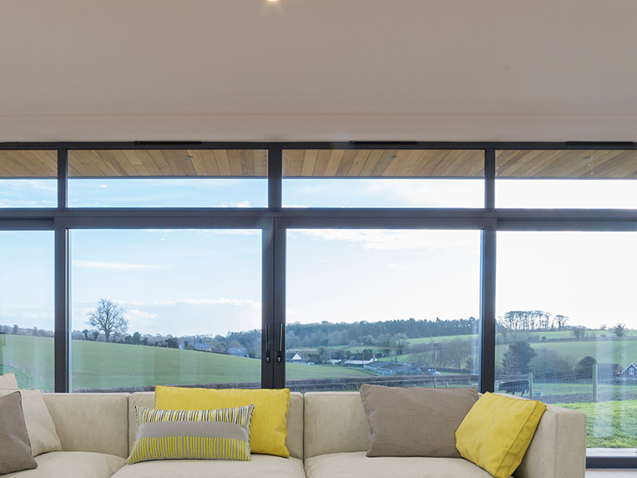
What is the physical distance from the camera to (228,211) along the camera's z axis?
5.77 meters

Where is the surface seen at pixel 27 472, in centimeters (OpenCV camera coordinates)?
(-136, 109, 298)

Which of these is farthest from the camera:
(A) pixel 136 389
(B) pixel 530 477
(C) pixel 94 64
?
(A) pixel 136 389

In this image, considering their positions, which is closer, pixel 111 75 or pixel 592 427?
pixel 111 75

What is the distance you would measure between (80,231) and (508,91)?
3.51 metres

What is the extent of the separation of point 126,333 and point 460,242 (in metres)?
2.91

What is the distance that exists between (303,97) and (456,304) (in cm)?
209

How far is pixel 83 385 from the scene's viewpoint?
5.58 m

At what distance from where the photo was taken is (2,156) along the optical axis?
18.8ft

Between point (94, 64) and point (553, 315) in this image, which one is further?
point (553, 315)

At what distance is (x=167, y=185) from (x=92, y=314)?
4.13ft

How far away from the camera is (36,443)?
3.42 metres

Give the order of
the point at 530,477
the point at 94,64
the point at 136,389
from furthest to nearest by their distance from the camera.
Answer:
the point at 136,389, the point at 94,64, the point at 530,477

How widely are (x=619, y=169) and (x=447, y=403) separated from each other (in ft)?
10.7

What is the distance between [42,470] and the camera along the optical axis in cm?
301

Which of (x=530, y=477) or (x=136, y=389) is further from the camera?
(x=136, y=389)

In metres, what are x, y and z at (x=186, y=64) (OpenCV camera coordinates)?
(-0.88, -1.09, 4.67)

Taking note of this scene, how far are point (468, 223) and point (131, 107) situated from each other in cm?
286

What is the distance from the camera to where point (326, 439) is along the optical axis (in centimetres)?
379

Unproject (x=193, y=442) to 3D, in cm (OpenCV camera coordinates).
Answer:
(-64, 104, 334)

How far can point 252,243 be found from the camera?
5807 millimetres

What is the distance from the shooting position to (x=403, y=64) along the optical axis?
15.6 ft

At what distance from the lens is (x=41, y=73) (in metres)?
4.73
